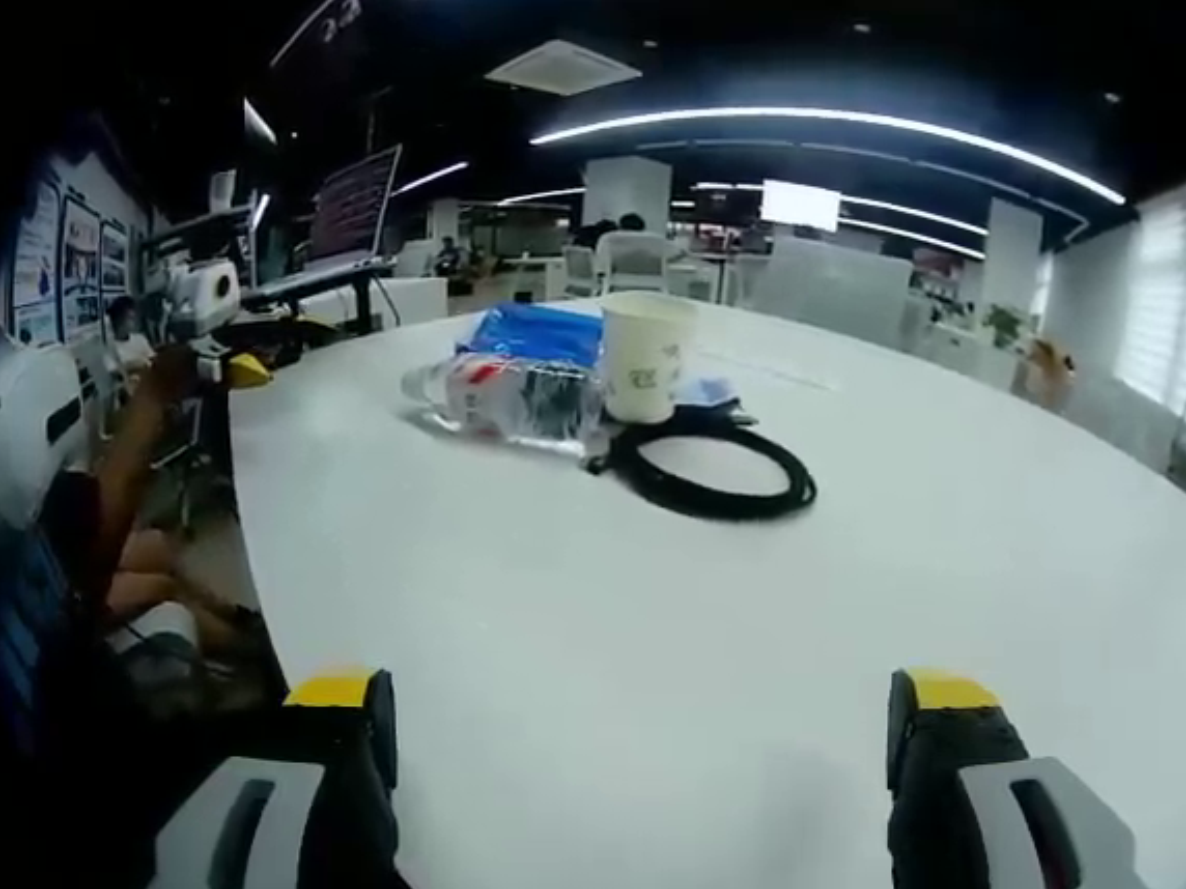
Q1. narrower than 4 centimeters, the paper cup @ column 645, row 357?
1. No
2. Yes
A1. 1

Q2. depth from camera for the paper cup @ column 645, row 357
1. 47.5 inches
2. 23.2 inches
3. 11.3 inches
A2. 3

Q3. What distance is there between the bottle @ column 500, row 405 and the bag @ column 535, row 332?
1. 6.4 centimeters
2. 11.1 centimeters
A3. 2

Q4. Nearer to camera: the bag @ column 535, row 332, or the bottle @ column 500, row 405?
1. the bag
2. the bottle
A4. 2

